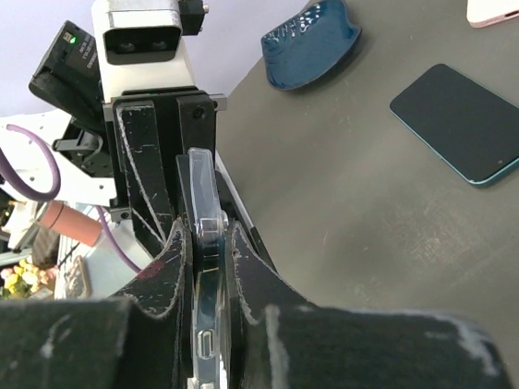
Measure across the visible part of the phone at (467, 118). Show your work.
Real size ≈ 7.3 cm
Edges: (436, 153), (491, 92)
Size in the image = √((491 − 436)² + (153 − 92)²) = 82 px
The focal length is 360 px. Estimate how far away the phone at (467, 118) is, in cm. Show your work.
Depth = focal length × real size / size in the image = 360 × 7.3 / 82 = 32.0 cm
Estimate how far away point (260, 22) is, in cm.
68.8
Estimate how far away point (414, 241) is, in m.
0.332
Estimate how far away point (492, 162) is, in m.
0.304
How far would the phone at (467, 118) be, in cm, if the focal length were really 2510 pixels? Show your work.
Depth = focal length × real size / size in the image = 2510 × 7.3 / 82 = 223.5 cm
